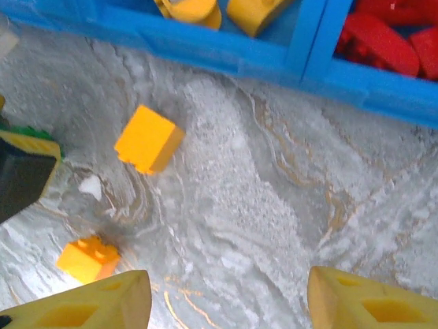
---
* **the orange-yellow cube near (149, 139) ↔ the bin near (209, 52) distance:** 7.4 centimetres
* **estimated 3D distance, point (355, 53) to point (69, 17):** 19.9 centimetres
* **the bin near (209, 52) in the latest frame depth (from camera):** 20.5 centimetres
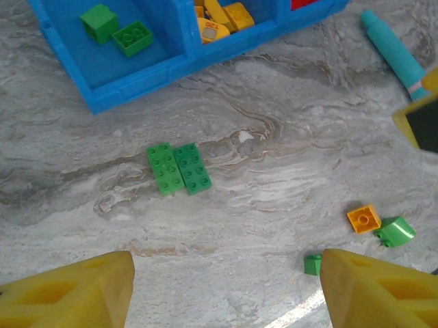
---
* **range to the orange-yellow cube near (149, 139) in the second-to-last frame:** 22.2 centimetres
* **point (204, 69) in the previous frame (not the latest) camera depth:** 25.6 centimetres
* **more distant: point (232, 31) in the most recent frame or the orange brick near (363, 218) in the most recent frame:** point (232, 31) in the most recent frame
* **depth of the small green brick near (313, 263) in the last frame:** 33.6 centimetres
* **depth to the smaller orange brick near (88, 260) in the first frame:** 22.0 centimetres
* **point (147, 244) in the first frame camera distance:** 24.8 centimetres
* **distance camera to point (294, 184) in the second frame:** 38.9 centimetres
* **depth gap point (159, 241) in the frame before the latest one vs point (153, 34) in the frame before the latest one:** 4.2 centimetres
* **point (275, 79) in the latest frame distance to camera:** 43.8 centimetres
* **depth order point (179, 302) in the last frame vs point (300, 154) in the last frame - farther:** point (300, 154) in the last frame
